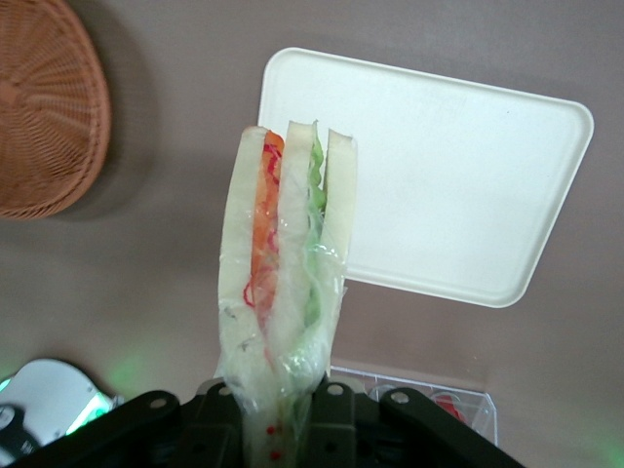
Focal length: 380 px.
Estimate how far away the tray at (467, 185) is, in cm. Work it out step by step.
Actual span ≈ 26.9 cm
Edge pixels: (392, 287), (433, 75)
Span in pixels = √((433 - 392)² + (287 - 75)²) = 216 px
Distance = focal length · actual span / span in pixels = 380 · 26.9 / 216 = 47.3 cm
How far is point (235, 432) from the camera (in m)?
0.10
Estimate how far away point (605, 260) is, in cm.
48.3
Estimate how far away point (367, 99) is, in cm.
44.0
